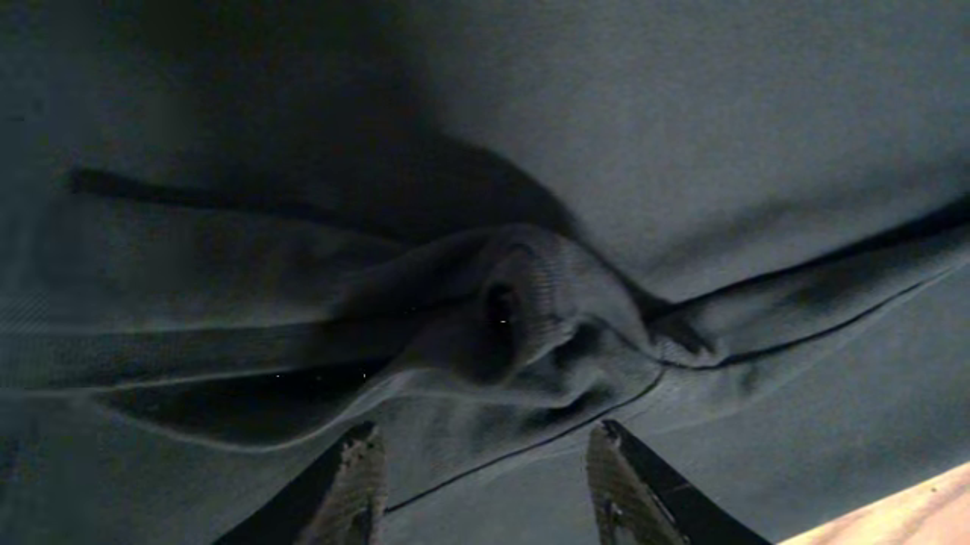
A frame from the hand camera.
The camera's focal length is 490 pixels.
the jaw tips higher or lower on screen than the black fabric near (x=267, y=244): lower
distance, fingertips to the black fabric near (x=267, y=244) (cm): 8.4
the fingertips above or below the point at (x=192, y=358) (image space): below
